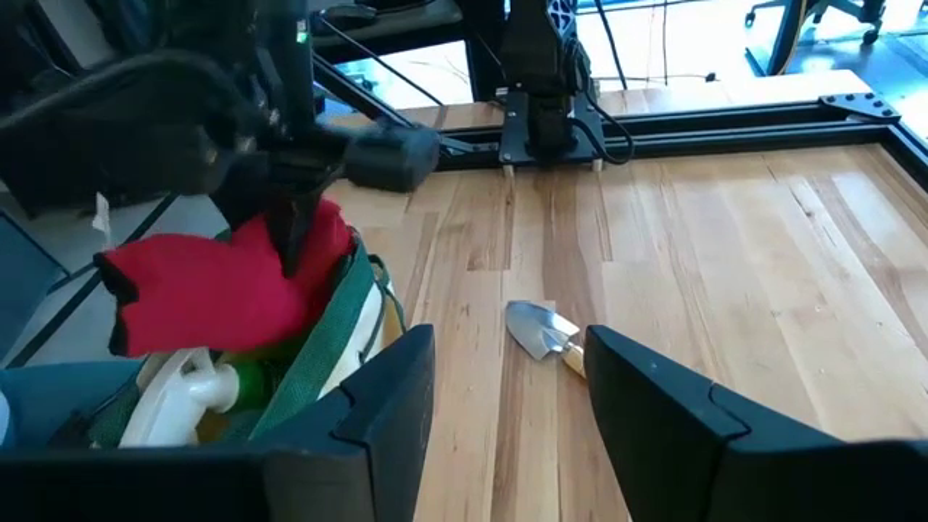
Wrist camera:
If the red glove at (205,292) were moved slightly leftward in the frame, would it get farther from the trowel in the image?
yes
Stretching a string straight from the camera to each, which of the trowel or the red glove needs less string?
the red glove
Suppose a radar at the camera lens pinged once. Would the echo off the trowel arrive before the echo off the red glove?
no
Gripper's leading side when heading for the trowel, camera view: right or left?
right
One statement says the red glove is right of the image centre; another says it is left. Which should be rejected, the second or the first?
the first
